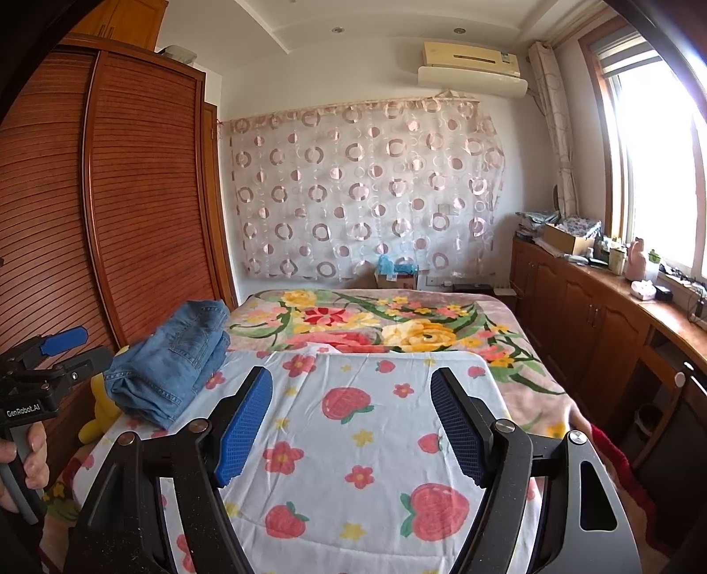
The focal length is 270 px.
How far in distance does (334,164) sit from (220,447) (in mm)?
2219

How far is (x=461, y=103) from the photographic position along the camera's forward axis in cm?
164.1

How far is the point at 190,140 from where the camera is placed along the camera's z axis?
1.054m

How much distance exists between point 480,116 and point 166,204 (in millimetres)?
2169

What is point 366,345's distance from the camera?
1.144m

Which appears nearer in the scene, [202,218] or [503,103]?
[202,218]

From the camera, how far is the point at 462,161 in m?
1.830

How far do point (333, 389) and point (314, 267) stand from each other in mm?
1902

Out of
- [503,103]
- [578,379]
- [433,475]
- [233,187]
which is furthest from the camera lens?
[233,187]

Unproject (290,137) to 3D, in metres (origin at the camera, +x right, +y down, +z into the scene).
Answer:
(-0.482, -1.319, 1.926)

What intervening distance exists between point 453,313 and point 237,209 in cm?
193.2

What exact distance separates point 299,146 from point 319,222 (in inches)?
25.58

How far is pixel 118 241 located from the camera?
741mm

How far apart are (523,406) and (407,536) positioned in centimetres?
66.0

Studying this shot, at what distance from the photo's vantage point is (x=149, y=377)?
0.394 meters

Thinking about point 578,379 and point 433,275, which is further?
point 433,275

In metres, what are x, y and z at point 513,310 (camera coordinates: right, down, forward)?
(1.297, 0.047, 2.003)

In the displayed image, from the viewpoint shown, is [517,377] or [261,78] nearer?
[517,377]

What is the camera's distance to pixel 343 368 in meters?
0.581

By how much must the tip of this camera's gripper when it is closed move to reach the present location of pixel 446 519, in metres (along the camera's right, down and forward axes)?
(0.118, 0.232, 0.132)

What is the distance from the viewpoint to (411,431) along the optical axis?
0.414 m

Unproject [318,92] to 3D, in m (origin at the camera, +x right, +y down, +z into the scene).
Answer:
(-0.255, -1.656, 1.749)

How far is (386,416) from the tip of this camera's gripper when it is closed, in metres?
0.361

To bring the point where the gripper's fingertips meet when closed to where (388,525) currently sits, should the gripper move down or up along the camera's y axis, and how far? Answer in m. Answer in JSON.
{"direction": "down", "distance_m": 0.233}

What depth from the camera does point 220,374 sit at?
55.4cm

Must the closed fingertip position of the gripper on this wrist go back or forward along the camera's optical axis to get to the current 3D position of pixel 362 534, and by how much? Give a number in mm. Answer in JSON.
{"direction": "forward", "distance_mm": 126}

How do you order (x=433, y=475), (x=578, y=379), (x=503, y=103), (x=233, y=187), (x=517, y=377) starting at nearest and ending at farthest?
1. (x=433, y=475)
2. (x=517, y=377)
3. (x=578, y=379)
4. (x=503, y=103)
5. (x=233, y=187)
